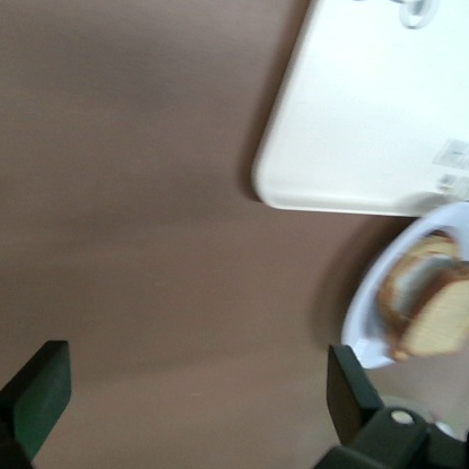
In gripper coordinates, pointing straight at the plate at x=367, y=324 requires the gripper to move down.
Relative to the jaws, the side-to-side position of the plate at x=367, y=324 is 16.6 cm to the right.
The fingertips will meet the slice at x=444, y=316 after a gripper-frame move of 24.0 cm to the right, 8.5 cm down and 29.1 cm forward.
